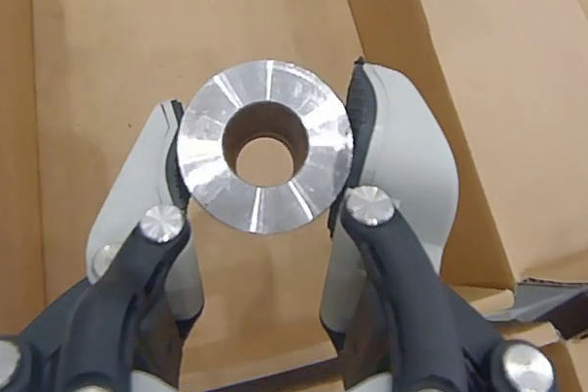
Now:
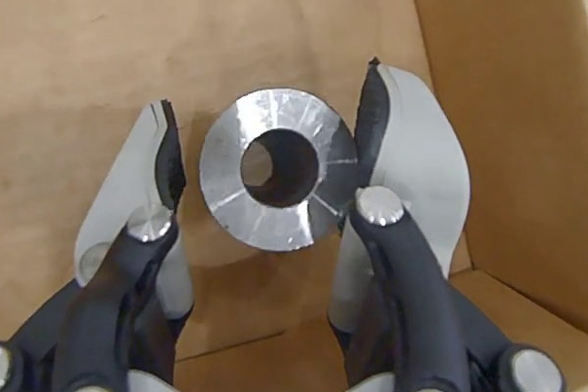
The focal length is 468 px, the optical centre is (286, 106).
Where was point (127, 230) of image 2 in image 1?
on the gripper
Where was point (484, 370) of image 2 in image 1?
on the gripper
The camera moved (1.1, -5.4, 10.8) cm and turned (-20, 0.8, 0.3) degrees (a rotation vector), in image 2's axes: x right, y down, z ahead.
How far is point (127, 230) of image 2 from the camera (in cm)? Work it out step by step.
In image 1: it moves with the camera, so can't triangulate
Estimated depth ~ 8.8 cm
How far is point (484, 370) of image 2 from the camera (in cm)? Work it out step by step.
In image 1: it moves with the camera, so can't triangulate
Estimated depth ~ 7.3 cm
